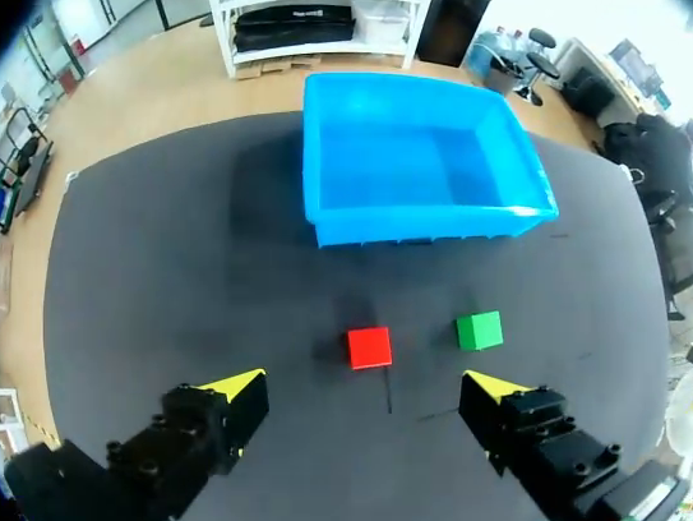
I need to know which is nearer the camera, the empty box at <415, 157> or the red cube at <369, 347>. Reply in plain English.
Of the two, the empty box at <415, 157> and the red cube at <369, 347>, the one nearest the camera is the red cube.
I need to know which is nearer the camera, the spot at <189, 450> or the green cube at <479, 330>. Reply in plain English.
Of the two, the spot at <189, 450> and the green cube at <479, 330>, the one nearest the camera is the spot at <189, 450>.
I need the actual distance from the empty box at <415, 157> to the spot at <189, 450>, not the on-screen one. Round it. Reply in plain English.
Measured point to point, the empty box at <415, 157> and the spot at <189, 450> are 30 cm apart.
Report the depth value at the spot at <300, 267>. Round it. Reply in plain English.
The distance between the lens and the spot at <300, 267> is 24 cm.
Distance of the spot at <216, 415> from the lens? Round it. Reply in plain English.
The spot at <216, 415> appears at a camera distance of 6 cm.
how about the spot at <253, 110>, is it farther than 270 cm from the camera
No
